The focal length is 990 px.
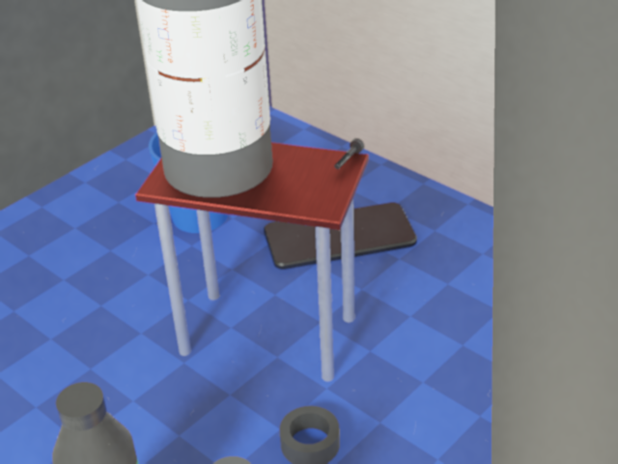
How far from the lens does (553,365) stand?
0.983ft

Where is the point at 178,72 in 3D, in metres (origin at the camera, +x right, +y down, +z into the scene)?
(-0.093, -0.113, 0.704)

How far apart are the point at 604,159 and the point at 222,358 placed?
66.3 cm

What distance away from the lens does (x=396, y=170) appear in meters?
1.10

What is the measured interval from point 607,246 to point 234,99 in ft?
1.60

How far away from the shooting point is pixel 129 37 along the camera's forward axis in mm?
1342

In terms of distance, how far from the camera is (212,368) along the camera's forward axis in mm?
870

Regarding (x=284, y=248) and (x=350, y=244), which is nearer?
(x=350, y=244)

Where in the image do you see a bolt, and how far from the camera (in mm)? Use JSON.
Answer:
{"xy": [355, 148], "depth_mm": 800}

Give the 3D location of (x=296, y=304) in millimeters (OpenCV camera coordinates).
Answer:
(-11, 68, 931)

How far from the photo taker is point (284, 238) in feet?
3.27

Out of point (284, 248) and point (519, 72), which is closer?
point (519, 72)

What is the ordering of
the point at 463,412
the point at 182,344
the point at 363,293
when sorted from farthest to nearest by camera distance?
the point at 363,293, the point at 182,344, the point at 463,412

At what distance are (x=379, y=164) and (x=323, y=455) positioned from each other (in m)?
0.42

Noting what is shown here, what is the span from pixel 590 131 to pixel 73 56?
3.685 feet

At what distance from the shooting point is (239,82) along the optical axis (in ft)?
2.35

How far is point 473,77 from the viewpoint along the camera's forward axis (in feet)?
9.96

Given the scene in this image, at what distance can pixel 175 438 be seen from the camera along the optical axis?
810mm
